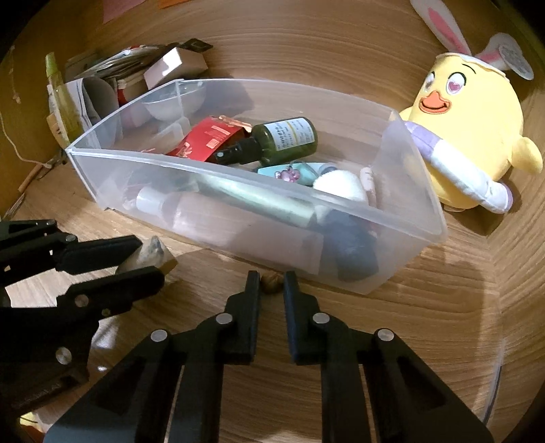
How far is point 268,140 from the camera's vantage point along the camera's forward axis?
6.56 inches

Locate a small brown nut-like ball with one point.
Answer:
(271, 282)

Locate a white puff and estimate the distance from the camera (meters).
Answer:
(341, 186), 0.131 meters

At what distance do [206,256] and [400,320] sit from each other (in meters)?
0.142

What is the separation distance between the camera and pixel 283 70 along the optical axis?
0.244 meters

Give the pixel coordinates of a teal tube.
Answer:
(269,171)

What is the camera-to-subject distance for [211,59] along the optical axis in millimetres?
249

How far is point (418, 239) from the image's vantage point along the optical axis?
6.9 cm

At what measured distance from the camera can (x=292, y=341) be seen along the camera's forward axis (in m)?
0.072

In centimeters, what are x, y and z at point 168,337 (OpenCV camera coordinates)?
(-3.8, 4.2, 6.5)

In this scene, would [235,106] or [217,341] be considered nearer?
[217,341]

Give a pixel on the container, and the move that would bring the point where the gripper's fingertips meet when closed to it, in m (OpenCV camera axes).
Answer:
[244, 227], offset (-0.014, -0.036, -0.021)

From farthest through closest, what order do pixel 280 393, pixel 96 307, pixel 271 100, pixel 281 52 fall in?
pixel 281 52 → pixel 271 100 → pixel 280 393 → pixel 96 307

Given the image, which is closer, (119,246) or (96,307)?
(96,307)

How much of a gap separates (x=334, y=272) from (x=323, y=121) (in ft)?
0.521

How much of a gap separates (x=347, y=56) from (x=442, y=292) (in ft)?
0.968

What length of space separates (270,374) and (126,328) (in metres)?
0.097

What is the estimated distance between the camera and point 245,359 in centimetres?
6.6

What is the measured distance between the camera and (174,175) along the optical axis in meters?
0.091

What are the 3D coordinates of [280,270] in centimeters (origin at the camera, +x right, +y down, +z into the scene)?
(0.8, 2.8, 13.5)

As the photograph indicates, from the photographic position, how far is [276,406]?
8.3cm
